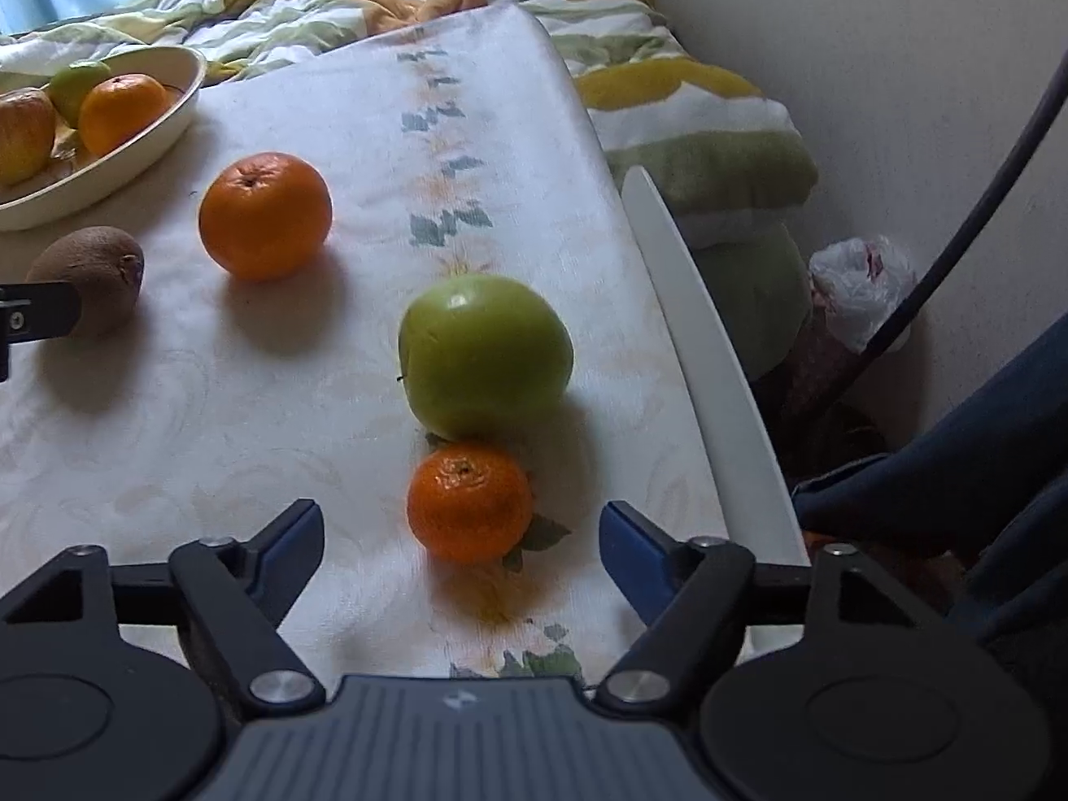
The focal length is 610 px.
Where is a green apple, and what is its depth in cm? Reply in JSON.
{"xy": [487, 354], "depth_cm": 16.8}
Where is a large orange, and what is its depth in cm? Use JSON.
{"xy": [266, 214], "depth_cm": 22.0}
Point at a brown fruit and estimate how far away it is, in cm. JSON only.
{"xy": [103, 262], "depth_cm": 21.4}
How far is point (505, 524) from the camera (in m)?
0.16
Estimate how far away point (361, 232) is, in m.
0.26
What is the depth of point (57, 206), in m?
0.27
